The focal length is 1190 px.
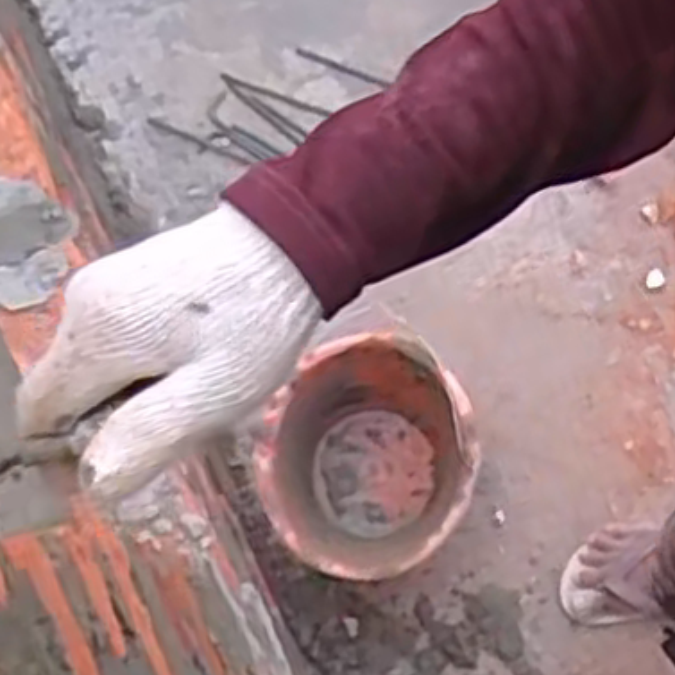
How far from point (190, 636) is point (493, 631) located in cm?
56.0

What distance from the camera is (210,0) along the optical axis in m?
1.574

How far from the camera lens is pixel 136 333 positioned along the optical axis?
1.437 ft

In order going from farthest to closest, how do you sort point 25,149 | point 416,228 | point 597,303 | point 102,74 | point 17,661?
point 102,74
point 597,303
point 25,149
point 17,661
point 416,228

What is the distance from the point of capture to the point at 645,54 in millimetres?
451

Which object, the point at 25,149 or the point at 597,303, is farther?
the point at 597,303

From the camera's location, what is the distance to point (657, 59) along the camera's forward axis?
451 millimetres

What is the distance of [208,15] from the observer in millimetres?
1568

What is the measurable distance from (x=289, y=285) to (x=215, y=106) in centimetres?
113.2

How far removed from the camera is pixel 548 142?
46.9 centimetres

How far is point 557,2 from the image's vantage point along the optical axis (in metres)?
0.465

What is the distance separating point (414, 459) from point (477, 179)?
972 millimetres

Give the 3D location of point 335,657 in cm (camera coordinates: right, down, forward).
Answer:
(-0.1, 36.3, 135.9)

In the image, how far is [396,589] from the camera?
1.371 metres

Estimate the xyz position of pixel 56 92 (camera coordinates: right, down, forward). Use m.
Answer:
(-0.353, -0.310, 1.537)

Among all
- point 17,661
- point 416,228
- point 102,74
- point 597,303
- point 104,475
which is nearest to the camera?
point 104,475

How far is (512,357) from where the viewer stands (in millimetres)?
1403

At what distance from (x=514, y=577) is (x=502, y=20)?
0.993 meters

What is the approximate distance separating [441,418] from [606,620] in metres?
0.302

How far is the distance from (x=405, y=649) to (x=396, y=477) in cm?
19.7

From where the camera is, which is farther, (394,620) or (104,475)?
(394,620)

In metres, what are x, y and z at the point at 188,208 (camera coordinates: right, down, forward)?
(-0.188, -0.164, 1.536)

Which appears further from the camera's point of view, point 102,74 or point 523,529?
point 102,74
